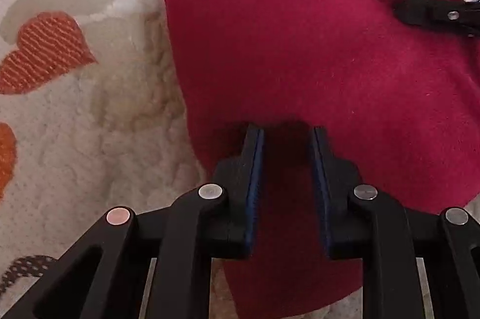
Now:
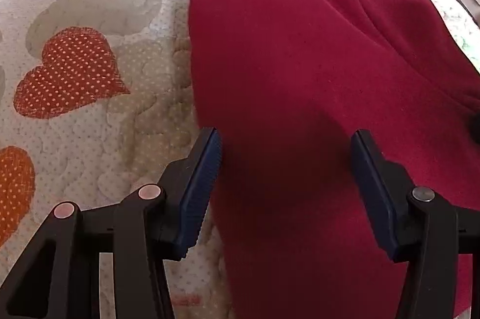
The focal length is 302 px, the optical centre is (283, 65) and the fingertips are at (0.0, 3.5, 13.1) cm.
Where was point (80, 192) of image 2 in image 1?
[58, 151]
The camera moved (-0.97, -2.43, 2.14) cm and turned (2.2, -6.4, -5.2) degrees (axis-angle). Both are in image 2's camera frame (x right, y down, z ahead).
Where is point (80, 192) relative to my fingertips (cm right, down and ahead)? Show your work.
In image 1: (58, 151)
Lens distortion: too large to triangulate
Depth ≈ 12.8 cm
Right of the camera ≈ -11.2 cm
Down from the camera ≈ 7.0 cm
Offset = (right, down, depth) − fingertips = (-11.2, 7.0, 12.8) − (0.0, 3.5, 13.1) = (-11.2, 3.5, -0.3) cm
Is that point where the fingertips would close? no
